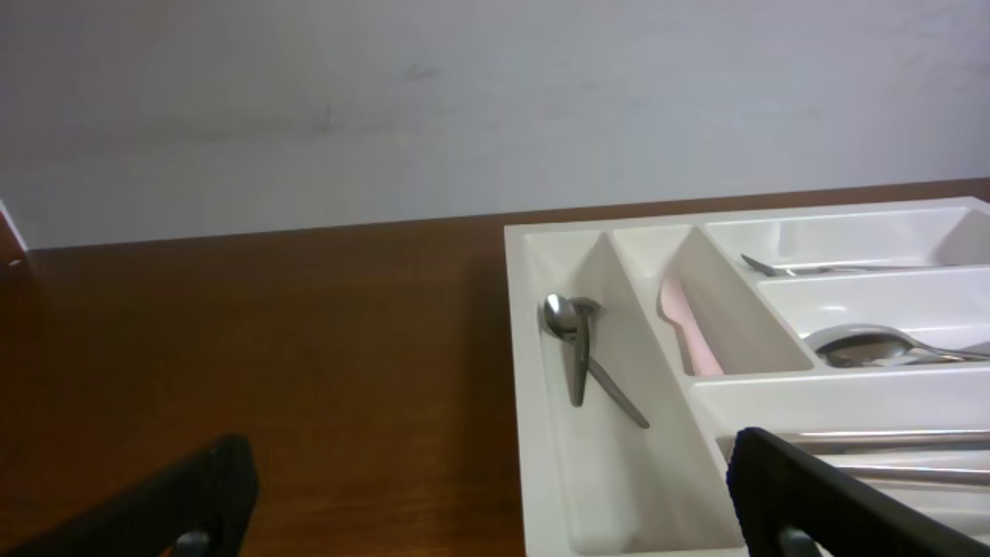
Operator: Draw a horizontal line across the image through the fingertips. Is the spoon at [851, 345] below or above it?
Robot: above
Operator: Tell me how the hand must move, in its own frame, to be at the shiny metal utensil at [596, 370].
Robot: right 7.1 cm, down 14.3 cm, forward 22.2 cm
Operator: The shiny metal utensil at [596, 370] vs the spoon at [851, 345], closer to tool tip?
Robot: the shiny metal utensil
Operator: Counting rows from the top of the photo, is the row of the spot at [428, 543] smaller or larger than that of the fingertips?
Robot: larger
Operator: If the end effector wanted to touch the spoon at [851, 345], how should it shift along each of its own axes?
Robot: right 25.6 cm, down 12.9 cm, forward 23.1 cm
